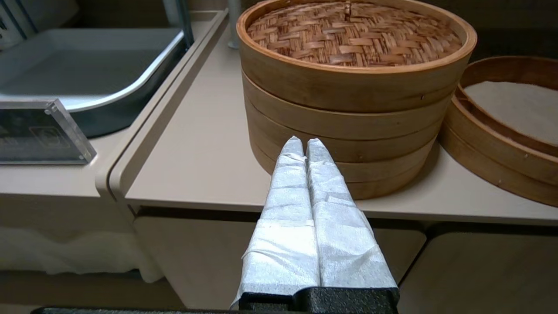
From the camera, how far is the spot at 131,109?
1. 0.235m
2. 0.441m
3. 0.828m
2
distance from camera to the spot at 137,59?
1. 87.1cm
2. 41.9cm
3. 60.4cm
3
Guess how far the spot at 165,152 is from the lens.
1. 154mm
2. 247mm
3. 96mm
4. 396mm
4
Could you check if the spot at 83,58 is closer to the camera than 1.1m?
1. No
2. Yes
2
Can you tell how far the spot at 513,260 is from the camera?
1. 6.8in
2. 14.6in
2
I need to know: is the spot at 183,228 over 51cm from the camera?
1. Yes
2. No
2
